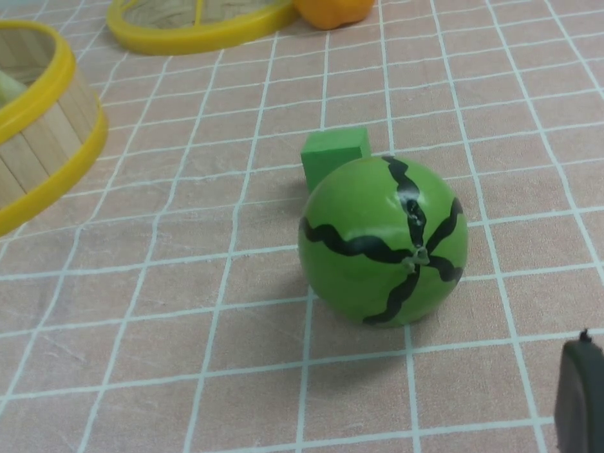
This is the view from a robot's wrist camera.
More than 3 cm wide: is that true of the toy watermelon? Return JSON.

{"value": true}

